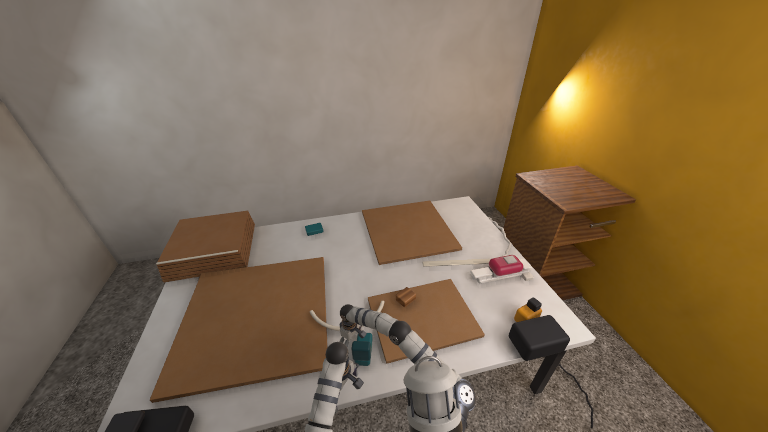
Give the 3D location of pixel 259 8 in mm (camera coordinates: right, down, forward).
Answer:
(-936, -1561, 2290)

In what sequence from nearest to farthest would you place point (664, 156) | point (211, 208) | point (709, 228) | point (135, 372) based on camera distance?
point (135, 372)
point (709, 228)
point (664, 156)
point (211, 208)

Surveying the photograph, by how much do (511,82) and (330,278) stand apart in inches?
104.28

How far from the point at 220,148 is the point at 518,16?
296.1 centimetres

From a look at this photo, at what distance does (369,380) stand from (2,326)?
8.295 ft

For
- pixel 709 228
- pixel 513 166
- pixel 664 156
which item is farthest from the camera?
pixel 513 166

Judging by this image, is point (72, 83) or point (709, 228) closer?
point (709, 228)

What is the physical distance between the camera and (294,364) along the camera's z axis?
1.500 metres

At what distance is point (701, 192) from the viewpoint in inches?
70.40

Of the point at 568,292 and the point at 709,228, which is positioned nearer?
the point at 709,228

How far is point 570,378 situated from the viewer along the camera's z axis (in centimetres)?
218.3

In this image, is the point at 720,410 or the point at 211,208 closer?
the point at 720,410

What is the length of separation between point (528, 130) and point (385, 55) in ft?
5.390

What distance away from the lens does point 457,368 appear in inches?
59.24

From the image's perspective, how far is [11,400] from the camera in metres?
2.011

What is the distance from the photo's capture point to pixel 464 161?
3.496 meters

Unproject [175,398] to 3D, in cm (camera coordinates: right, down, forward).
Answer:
(-96.0, 84.1, 140.3)

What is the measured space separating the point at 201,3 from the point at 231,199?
164.9 centimetres

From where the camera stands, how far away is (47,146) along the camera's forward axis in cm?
246.6

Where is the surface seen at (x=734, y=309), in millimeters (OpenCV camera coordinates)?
(1977, 527, 1718)

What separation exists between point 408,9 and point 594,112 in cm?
170.9

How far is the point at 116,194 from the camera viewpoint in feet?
9.189

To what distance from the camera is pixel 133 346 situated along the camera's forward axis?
2.429 m
